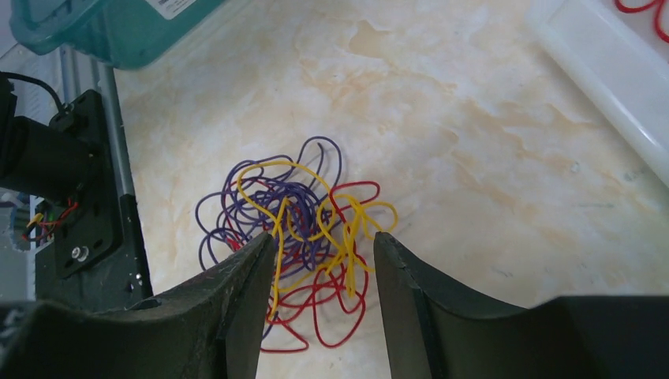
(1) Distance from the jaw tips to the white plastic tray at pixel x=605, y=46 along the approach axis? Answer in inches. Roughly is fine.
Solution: about 3 inches
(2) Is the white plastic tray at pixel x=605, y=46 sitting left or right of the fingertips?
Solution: right
